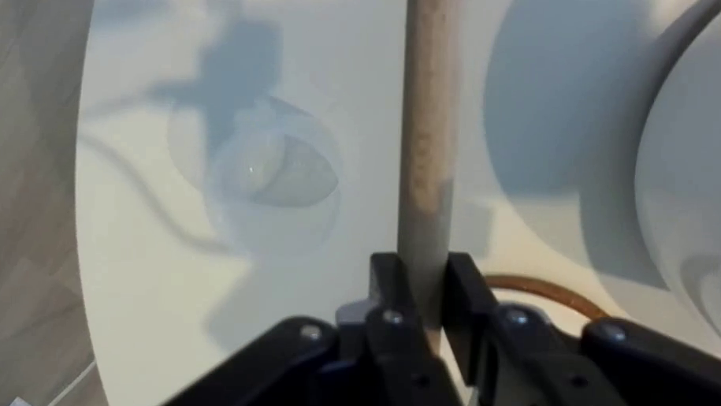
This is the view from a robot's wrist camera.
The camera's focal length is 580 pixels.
How far away does the spot at (551, 244) sit from the point where this was shot?

Approx. 34.3 centimeters.

Need to know if the spatula at (429, 87) is further from the camera than the spot at (529, 335).

Yes.

Between the spot at (154, 300) and the spot at (194, 60), which is further from where the shot was taken?

The spot at (154, 300).

What distance is the spot at (555, 265) from the camera at?

Approx. 34.7 centimeters.

Compute the norm of the vector from the spot at (555, 265) to the spatula at (429, 87).

Approx. 23.4 centimeters.

Looking at this photo, what's the depth of the spot at (482, 160)?

Approx. 32.8 centimeters.

How far does the spot at (551, 244) sit from the spot at (154, 300)?

Approx. 24.9 centimeters.

